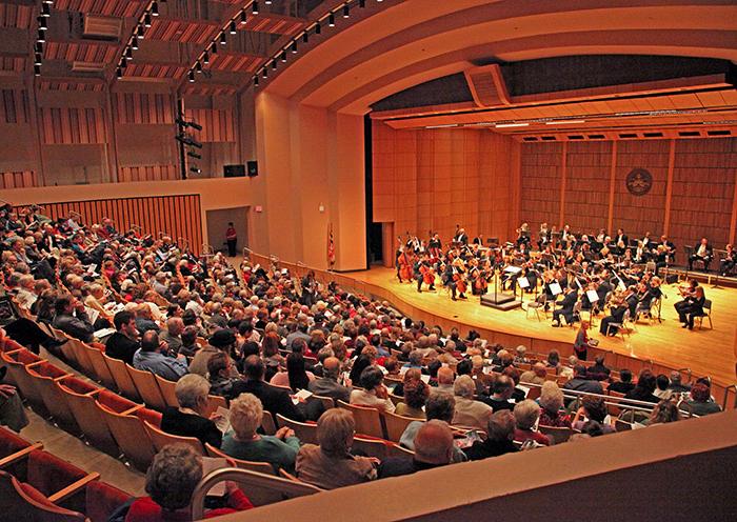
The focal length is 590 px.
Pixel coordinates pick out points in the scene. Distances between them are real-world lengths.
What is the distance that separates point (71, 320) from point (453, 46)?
9329mm

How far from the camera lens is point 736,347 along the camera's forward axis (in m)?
7.36

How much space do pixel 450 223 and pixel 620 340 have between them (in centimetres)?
857

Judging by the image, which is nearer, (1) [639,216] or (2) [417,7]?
(2) [417,7]

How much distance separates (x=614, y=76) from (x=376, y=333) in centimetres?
698

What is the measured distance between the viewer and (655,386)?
4.94m

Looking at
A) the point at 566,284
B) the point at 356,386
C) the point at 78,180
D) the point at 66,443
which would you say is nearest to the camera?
the point at 66,443

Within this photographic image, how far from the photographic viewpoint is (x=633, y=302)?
9.96 meters

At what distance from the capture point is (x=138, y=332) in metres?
4.55

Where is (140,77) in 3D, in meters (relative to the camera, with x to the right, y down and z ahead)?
(-5.16, -4.16, 13.36)

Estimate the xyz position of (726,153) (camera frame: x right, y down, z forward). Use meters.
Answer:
(8.36, -2.52, 13.77)

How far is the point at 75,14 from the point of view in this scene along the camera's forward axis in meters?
11.8

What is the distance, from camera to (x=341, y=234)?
51.9 feet

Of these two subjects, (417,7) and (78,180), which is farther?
(78,180)

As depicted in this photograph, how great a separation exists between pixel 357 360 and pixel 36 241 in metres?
6.03

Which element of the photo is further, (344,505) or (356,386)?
(356,386)

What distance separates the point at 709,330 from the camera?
9844mm

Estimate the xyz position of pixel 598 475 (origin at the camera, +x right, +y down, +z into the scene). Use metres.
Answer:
(0.40, 0.37, 1.03)

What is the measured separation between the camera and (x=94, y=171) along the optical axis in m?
14.5

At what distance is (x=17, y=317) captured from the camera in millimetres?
4520

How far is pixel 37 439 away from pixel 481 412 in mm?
2513

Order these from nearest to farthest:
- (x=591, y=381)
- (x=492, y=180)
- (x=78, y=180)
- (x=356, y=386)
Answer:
(x=356, y=386) < (x=591, y=381) < (x=78, y=180) < (x=492, y=180)

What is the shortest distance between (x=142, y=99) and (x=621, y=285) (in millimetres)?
11639
